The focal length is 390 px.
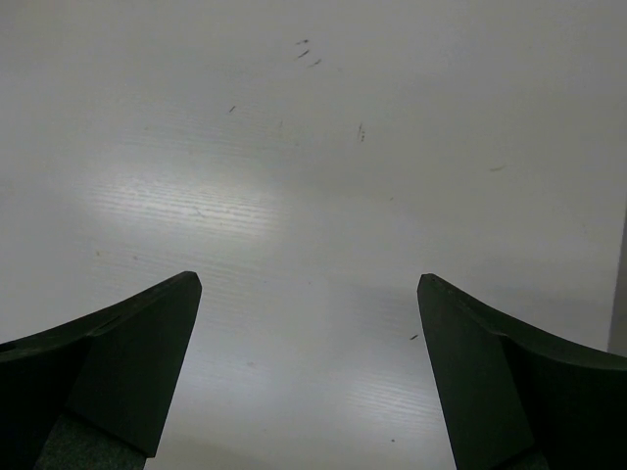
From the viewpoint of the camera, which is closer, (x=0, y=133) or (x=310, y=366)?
(x=310, y=366)

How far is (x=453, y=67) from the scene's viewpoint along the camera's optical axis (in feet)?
1.074

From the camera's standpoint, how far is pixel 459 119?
32.6 cm

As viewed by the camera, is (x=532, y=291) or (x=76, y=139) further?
(x=76, y=139)

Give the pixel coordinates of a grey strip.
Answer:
(621, 294)

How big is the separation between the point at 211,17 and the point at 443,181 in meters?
0.253

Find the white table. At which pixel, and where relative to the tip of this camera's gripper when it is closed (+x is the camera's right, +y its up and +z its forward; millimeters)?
(323, 176), offset (7, 67, 184)

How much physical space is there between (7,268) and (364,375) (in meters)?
0.340

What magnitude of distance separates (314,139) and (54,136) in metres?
0.241

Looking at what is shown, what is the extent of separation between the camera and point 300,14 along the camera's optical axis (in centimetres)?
33.7

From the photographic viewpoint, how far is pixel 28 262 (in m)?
0.349

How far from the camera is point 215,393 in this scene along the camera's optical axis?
337mm

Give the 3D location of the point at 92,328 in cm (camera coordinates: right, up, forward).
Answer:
(-5.4, -2.3, 9.0)

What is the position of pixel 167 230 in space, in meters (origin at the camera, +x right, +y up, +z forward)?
(-0.138, 0.001, 0.341)

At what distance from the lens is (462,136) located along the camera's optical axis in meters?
0.326

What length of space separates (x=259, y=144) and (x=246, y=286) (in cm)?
12.5

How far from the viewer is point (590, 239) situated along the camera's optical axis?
1.050 feet

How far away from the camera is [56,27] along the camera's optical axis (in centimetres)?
35.2
